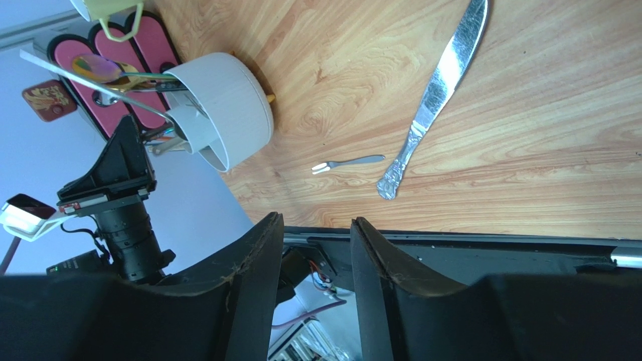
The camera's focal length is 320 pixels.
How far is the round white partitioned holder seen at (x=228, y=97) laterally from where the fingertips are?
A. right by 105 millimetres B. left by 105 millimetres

B

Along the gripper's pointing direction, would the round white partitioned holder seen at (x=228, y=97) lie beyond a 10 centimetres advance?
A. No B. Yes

B

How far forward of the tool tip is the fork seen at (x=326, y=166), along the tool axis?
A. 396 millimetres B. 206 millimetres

B

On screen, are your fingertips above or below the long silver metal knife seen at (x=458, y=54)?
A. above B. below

B

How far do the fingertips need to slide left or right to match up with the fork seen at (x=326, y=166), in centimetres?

Right by 1.3 centimetres

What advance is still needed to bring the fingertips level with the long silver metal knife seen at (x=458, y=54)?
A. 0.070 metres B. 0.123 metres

B

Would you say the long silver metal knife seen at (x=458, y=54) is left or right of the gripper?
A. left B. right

B

